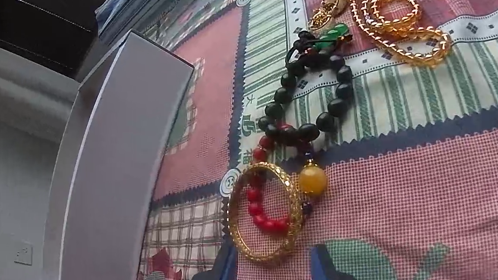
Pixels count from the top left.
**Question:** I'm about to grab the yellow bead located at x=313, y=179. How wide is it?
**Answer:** 1.8 cm

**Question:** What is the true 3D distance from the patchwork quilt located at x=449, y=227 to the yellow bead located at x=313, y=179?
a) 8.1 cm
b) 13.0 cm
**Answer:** a) 8.1 cm

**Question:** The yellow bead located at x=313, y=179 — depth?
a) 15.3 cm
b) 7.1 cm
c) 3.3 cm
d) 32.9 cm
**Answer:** a) 15.3 cm

